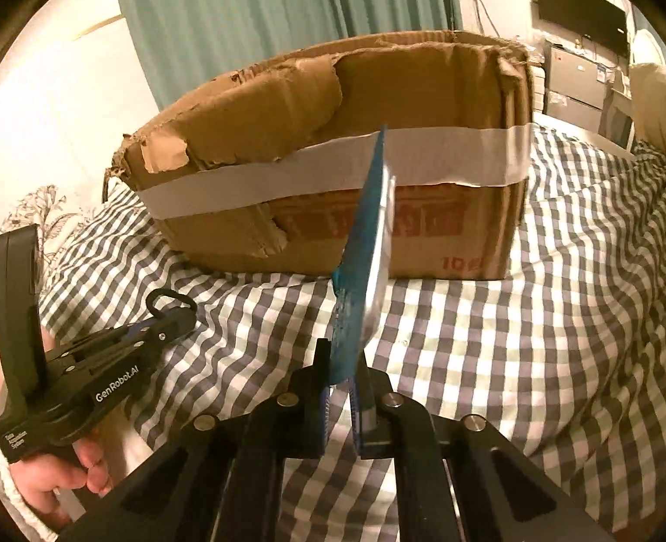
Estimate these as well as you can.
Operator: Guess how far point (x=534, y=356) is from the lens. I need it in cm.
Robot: Point (x=534, y=356) appears at a camera distance of 12.9 cm.
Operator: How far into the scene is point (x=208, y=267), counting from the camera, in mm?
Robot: From the lens, point (x=208, y=267) is about 228 mm away.
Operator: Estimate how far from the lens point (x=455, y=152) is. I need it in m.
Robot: The distance between the lens and point (x=455, y=152) is 0.100 m.
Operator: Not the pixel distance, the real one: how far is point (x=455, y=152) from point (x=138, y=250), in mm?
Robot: The distance from point (x=455, y=152) to point (x=138, y=250) is 282 mm.
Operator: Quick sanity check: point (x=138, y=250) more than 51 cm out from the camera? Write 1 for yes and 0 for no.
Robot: 0
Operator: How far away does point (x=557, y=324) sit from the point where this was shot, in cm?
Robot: In this image, the depth of point (x=557, y=324) is roughly 13.5 cm.
